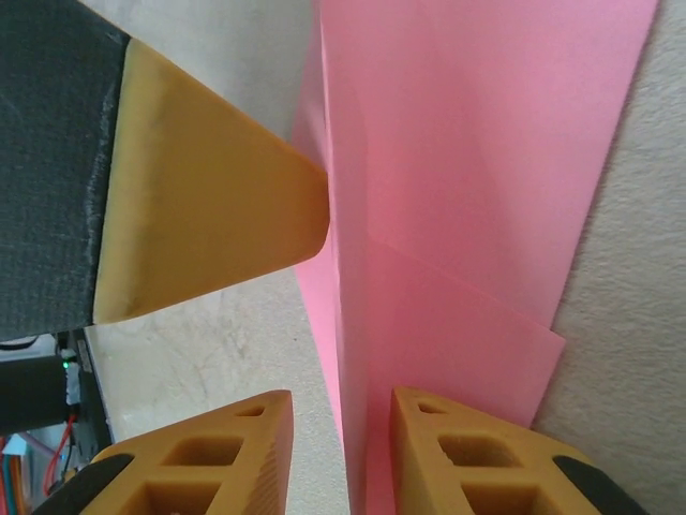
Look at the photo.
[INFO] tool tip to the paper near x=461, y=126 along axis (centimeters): 2.5
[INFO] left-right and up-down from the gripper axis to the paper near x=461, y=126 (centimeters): 2.5 to the right; 5.6 up
